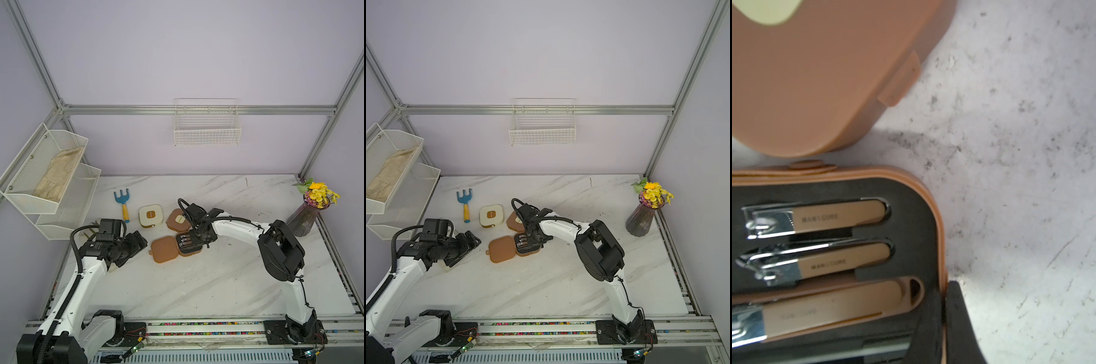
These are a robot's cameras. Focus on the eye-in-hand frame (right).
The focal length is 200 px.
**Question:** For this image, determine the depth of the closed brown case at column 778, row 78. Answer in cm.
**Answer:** Roughly 7.4 cm from the viewpoint.

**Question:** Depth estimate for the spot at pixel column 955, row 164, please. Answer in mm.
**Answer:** Around 98 mm.

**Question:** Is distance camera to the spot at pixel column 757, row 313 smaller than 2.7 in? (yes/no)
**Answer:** No

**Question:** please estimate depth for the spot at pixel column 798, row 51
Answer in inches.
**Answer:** Roughly 2.8 in.

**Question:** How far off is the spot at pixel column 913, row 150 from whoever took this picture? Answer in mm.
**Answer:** Approximately 100 mm.

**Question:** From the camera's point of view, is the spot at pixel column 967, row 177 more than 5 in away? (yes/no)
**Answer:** No

